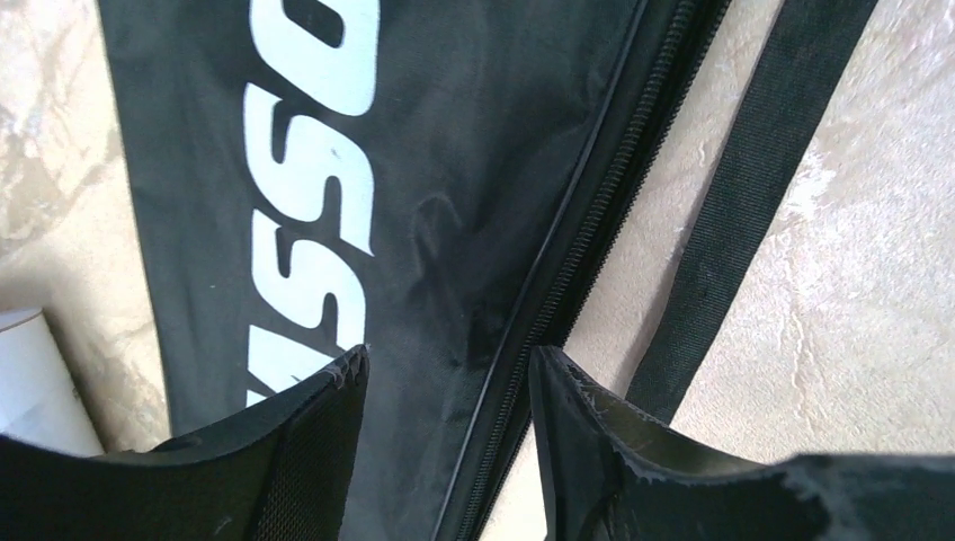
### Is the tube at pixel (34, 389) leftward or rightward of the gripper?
For the tube at pixel (34, 389), it's left.

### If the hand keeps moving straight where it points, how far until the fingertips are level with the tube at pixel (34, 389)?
Roughly 2.0 centimeters.

